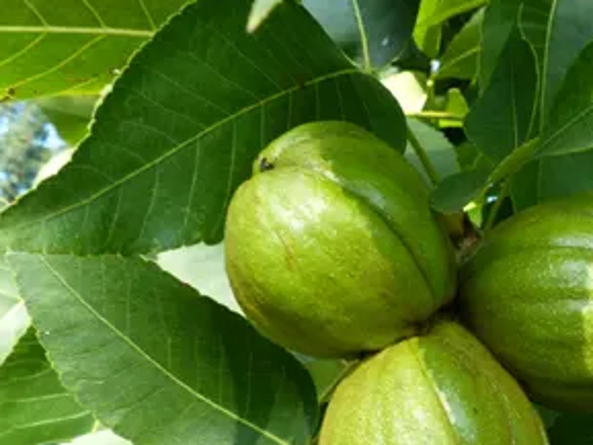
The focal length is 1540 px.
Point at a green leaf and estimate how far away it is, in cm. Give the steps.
Pixel: (165, 361)
Endpoints: (9, 259), (304, 443)
Apparent size = √((304 − 9)² + (443 − 259)²) = 348 px
Real size ≈ 6.1 cm
Depth = focal length × real size / apparent size = 1540 × 6.1 / 348 = 27.0 cm
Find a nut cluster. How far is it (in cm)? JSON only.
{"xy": [444, 372], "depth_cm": 24.6}
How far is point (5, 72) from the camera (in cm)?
27.7
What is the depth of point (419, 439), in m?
0.240
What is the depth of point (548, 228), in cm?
26.2
